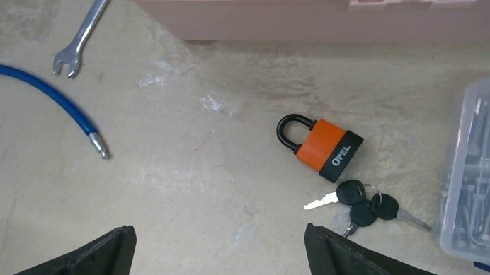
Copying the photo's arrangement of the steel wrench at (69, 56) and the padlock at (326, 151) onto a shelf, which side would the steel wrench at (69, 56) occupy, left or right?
left
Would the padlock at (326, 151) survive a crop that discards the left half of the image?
yes
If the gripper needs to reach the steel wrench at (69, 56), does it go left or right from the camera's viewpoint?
left
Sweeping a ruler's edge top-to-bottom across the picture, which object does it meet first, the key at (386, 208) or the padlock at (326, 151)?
the padlock
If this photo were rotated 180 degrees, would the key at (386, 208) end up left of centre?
yes
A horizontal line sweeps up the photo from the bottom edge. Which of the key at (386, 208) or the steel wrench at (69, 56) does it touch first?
the key
